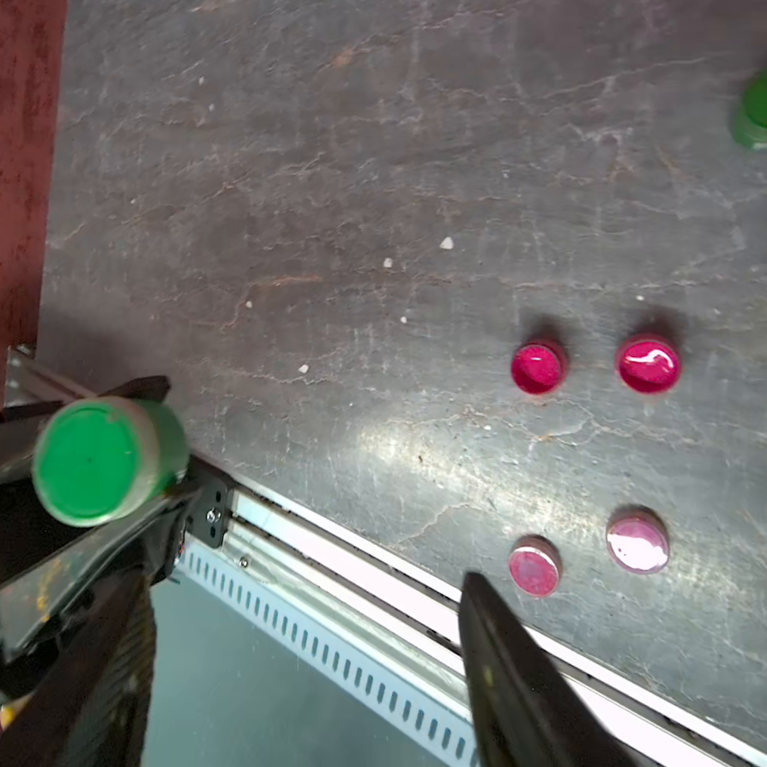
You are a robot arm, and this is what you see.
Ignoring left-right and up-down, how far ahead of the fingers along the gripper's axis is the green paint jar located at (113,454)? 49 mm
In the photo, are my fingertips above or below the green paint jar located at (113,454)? Below
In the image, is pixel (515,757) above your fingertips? Nope
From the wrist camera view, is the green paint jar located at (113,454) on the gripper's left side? Yep
